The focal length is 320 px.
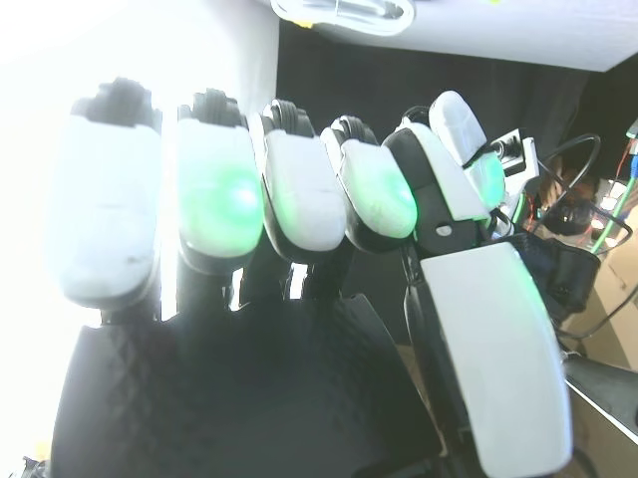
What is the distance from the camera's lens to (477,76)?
27.50 inches

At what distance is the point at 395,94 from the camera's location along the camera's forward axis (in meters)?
0.73

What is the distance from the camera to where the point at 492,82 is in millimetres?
694

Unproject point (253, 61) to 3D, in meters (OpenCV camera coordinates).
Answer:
(-0.119, -0.348, 0.554)

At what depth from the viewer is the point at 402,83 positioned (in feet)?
2.38

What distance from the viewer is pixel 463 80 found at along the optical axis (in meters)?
0.71

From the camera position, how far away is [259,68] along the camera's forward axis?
561mm

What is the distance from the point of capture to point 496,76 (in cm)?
68.8

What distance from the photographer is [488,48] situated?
0.55m

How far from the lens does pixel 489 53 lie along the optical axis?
1.883ft
